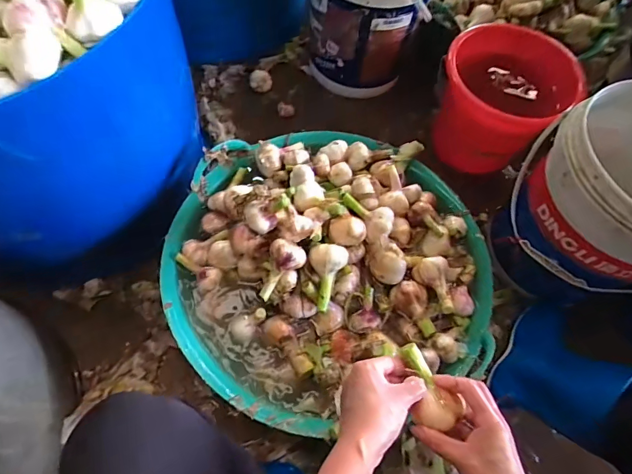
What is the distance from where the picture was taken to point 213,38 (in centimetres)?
100.4

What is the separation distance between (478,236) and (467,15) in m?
0.59

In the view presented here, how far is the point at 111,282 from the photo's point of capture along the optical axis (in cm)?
76.6

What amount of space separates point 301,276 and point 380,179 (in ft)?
0.83

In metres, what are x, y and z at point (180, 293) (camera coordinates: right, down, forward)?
(-0.216, 0.090, 0.609)

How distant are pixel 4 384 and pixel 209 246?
320 millimetres

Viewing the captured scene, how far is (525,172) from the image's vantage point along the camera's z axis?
2.307ft

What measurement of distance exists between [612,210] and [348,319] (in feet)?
1.32

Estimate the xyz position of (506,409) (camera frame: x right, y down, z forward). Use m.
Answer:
(0.349, 0.316, 0.706)

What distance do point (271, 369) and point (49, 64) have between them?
47.3 cm

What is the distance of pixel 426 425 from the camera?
398mm

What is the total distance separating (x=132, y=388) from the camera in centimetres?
67.5

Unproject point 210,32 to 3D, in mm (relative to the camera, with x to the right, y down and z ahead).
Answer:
(-272, -530, 993)

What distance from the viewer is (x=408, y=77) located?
3.353ft

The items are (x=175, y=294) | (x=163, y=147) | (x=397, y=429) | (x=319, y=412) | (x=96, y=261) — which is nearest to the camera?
(x=397, y=429)

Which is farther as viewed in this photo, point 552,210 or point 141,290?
point 141,290

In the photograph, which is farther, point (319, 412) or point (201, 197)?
point (201, 197)

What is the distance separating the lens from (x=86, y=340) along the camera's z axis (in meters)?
0.72

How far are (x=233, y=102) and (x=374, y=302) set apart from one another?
2.530ft

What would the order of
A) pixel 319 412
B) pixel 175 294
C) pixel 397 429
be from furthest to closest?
pixel 175 294 → pixel 319 412 → pixel 397 429

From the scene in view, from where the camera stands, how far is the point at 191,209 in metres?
0.67

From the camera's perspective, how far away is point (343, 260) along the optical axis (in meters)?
0.59

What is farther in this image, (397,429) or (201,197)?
(201,197)
